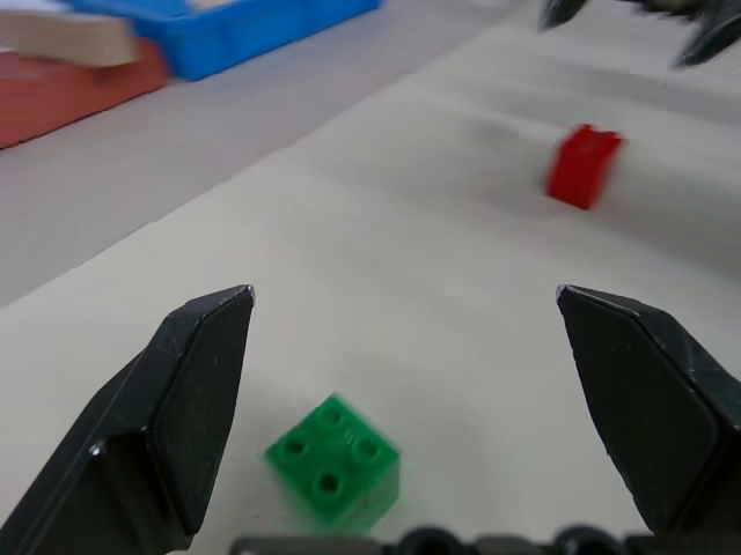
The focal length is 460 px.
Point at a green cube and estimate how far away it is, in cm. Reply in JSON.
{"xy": [335, 465], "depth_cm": 13.4}
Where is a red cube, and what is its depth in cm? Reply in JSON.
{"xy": [582, 167], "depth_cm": 26.6}
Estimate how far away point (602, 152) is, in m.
0.26
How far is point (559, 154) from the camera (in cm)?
27.1
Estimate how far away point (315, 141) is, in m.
0.35
